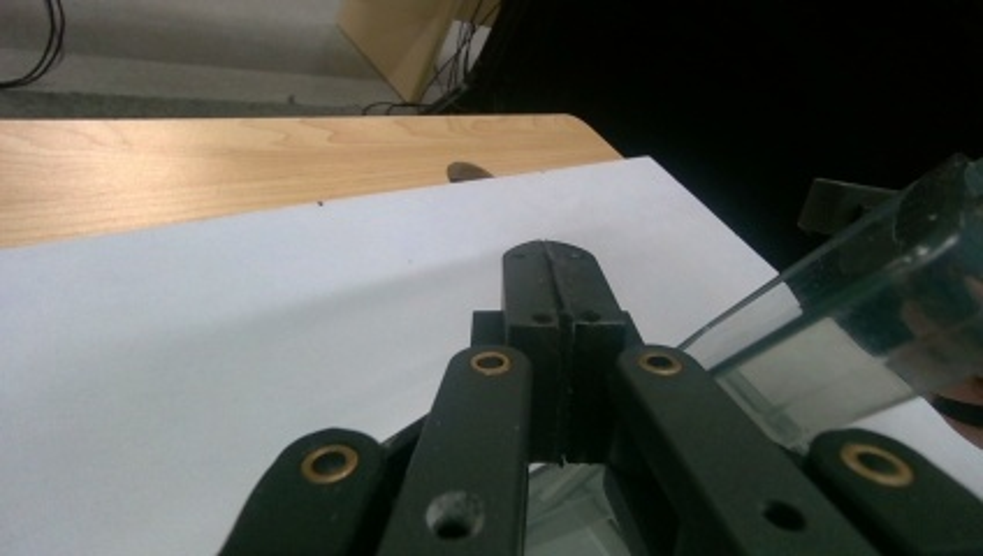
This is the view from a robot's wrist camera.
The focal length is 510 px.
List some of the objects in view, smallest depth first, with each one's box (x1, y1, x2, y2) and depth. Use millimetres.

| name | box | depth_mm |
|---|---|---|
| white paper sheet | [0, 158, 774, 556] | 170 |
| black cable | [0, 0, 65, 90] | 1217 |

